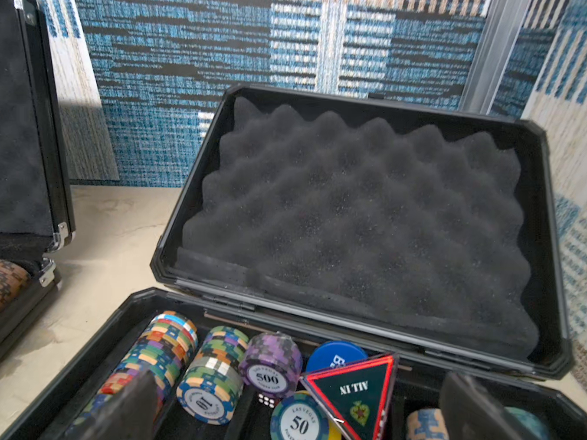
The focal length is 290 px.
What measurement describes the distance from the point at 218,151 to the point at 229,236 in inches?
3.70

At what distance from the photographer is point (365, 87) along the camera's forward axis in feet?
1.480

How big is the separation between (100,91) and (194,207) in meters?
0.286

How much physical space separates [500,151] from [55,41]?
0.573 metres

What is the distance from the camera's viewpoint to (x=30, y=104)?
0.261m

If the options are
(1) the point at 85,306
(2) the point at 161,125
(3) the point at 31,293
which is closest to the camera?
(3) the point at 31,293

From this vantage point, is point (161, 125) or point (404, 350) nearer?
point (404, 350)

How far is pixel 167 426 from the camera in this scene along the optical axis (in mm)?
198

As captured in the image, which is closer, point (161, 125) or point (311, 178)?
point (311, 178)

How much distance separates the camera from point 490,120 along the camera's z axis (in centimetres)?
28.5

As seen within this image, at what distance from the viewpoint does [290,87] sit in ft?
1.477

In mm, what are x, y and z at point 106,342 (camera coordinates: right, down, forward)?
(-135, 83, 214)

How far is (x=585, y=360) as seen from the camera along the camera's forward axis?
0.935 feet

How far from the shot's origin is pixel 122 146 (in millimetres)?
487

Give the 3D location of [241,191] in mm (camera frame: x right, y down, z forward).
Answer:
(-55, -28, 312)

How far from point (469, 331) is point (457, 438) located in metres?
0.169

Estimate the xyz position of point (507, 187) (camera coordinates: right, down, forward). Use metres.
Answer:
(0.207, -0.030, 0.278)

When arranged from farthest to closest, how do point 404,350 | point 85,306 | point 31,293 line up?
point 85,306
point 31,293
point 404,350

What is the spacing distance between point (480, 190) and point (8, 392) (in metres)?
0.421

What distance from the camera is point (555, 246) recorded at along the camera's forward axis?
230 mm

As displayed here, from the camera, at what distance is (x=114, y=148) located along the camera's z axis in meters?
0.488

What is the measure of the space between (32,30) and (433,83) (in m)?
0.476

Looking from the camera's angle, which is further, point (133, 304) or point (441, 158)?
point (441, 158)
